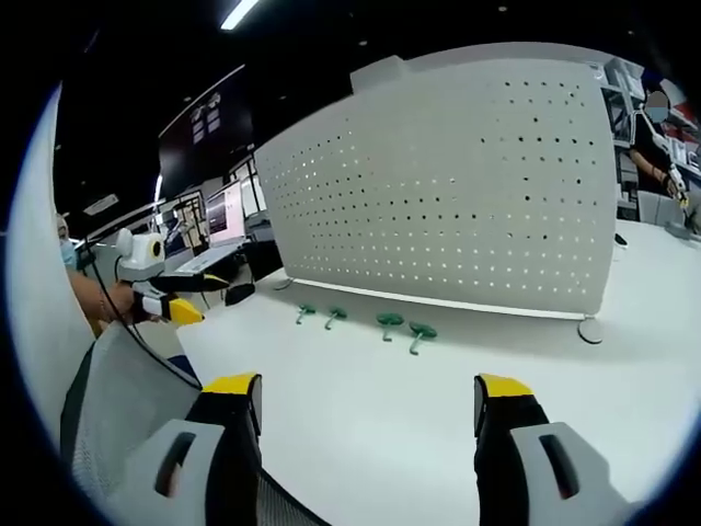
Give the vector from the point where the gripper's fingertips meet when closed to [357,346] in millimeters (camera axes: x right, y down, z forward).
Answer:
(-20, 60, 202)

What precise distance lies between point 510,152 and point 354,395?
1.166 feet

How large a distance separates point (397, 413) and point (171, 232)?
17.541 ft

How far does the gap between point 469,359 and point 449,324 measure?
3.15 inches

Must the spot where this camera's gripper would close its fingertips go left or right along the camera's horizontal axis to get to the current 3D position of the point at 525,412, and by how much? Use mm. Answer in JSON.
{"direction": "right", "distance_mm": 50}

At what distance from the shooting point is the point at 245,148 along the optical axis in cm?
60.5

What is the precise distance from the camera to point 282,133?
0.424 m

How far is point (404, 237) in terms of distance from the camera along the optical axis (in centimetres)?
37.0

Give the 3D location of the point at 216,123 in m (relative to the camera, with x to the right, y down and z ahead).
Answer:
(-0.530, -0.524, 0.582)

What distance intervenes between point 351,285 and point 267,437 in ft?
1.140

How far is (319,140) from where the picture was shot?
14.95 inches

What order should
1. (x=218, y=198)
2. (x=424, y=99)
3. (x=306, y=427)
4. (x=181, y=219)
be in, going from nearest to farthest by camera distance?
(x=306, y=427) → (x=424, y=99) → (x=218, y=198) → (x=181, y=219)

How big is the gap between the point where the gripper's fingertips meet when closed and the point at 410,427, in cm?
12.5

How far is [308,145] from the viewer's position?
397 millimetres

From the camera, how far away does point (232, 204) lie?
2.560 feet

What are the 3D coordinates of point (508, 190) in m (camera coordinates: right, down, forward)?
(0.188, -0.102, 0.245)

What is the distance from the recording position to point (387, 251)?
403 millimetres

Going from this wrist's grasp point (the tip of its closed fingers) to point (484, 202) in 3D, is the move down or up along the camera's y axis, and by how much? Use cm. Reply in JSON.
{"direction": "up", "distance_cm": 14.5}

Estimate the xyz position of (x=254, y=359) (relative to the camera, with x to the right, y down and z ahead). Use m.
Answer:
(-0.180, 0.150, 0.332)

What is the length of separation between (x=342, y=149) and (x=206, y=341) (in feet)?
1.573

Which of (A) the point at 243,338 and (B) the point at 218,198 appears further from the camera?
(B) the point at 218,198

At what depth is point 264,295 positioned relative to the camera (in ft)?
1.899

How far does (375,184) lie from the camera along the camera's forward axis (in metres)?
0.358

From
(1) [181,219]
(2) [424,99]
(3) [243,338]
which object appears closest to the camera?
(2) [424,99]

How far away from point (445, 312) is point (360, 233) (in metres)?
0.203
